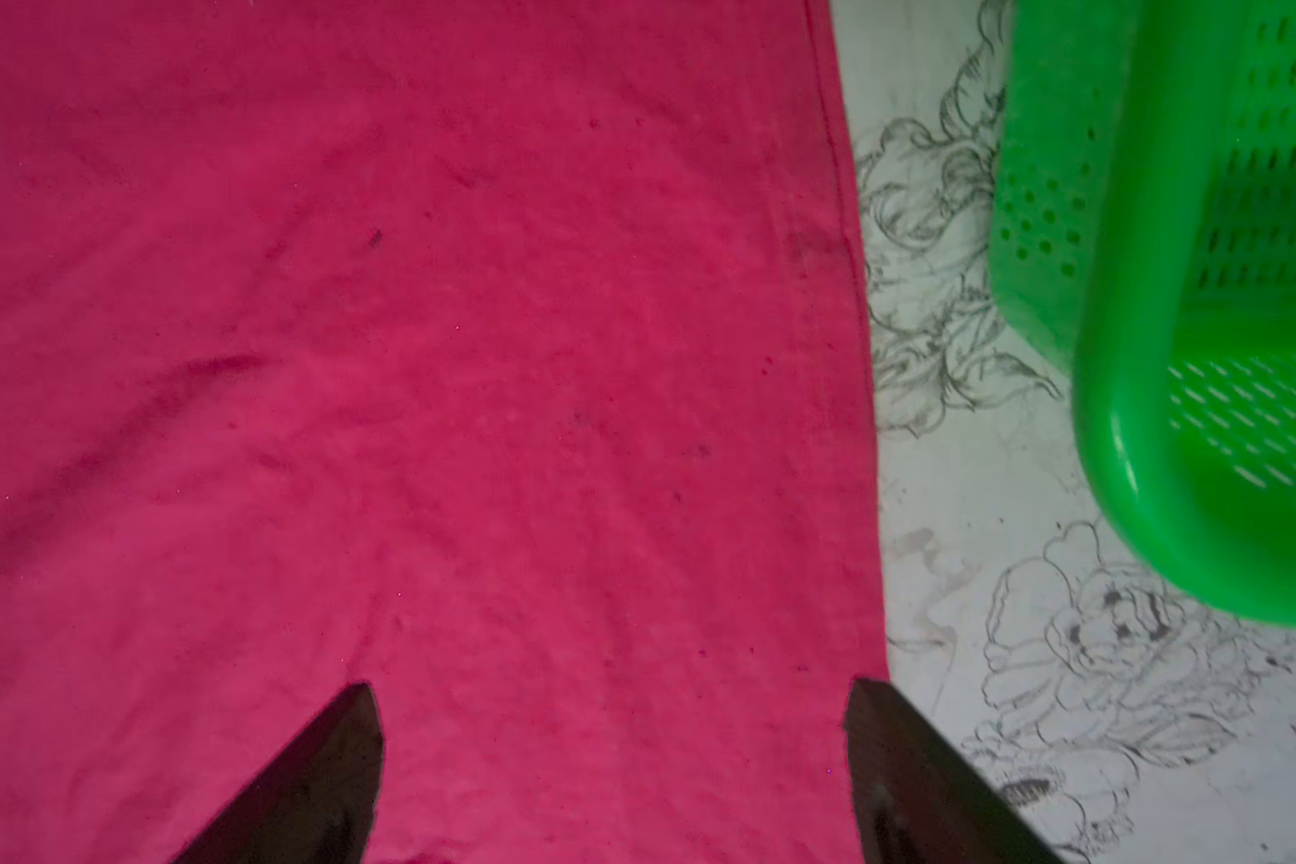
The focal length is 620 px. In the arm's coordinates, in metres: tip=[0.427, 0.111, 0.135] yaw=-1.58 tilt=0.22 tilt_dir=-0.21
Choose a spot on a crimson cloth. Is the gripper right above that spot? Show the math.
Crimson cloth: pixel (310, 324)
Where the gripper would land: (608, 430)
Offset right in the picture: about -0.096 m
Offset up in the picture: about 0.035 m
Picture right, in the arm's axes = (cos(yaw), sin(yaw)) = (cos(-1.58), sin(-1.58)) = (-0.009, -1.000)
Picture up, in the arm's axes = (-sin(yaw), cos(yaw)) = (1.000, -0.009)
Move = offset right * picture right + offset up * picture up = -0.096 * (-0.009, -1.000) + 0.035 * (1.000, -0.009) = (0.036, 0.096) m
Target = tip + move = (0.427, 0.111) + (0.036, 0.096) = (0.463, 0.207) m
Distance to move = sqrt(0.036^2 + 0.096^2) = 0.103 m
Lined up (within 0.02 m)? 0.103 >= 0.02, so no
